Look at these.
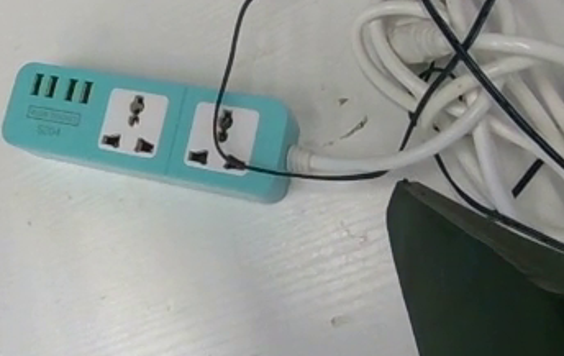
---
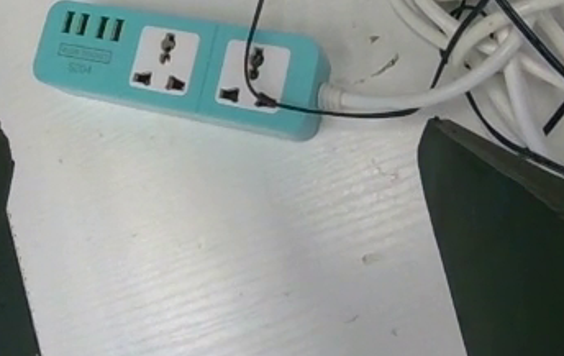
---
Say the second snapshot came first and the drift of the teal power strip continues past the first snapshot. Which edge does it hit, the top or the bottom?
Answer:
the bottom
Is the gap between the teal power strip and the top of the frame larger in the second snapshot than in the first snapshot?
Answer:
no
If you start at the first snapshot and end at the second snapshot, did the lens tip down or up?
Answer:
down
